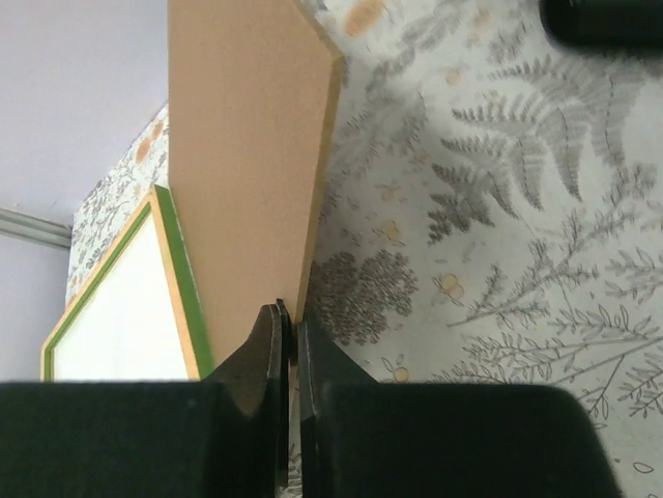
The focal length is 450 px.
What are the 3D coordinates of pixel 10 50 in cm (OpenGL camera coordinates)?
(-38.2, 23.6, -50.2)

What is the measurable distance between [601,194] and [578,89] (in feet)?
0.20

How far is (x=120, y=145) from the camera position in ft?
2.16

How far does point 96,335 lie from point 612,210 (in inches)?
22.03

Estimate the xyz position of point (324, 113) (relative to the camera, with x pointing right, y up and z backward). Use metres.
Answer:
(-0.002, 0.027, -0.088)

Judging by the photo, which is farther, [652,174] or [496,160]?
[496,160]

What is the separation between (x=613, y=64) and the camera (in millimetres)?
236

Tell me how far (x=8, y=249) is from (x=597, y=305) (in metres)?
0.81

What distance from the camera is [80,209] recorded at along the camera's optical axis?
0.74m

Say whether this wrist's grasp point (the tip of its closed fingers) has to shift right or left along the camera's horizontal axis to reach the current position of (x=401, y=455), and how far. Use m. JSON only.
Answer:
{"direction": "right", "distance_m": 0.017}

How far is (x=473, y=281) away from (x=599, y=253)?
0.06 meters

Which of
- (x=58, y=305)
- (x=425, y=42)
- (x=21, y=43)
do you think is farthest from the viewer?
(x=58, y=305)

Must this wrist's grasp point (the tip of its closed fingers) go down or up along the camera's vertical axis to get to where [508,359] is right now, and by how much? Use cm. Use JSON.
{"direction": "down", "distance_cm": 3.5}

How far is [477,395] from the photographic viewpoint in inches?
1.34

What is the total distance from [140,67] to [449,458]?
0.64 meters

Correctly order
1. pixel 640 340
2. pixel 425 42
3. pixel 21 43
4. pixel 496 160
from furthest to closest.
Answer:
pixel 21 43 → pixel 425 42 → pixel 496 160 → pixel 640 340

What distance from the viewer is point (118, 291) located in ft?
1.76

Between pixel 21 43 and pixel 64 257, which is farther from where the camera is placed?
pixel 64 257

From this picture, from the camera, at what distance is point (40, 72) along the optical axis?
20.99 inches

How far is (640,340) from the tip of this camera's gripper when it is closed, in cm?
15.2

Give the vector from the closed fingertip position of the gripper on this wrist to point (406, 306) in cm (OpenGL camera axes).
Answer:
(5.7, -1.4, -12.5)

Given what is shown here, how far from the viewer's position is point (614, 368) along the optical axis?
19.9 cm

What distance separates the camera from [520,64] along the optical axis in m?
0.27

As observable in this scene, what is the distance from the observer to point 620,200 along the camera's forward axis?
0.22m

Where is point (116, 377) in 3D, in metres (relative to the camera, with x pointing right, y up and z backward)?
(-0.244, -0.145, -0.485)

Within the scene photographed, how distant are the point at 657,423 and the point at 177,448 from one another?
217mm

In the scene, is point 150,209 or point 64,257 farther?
point 64,257
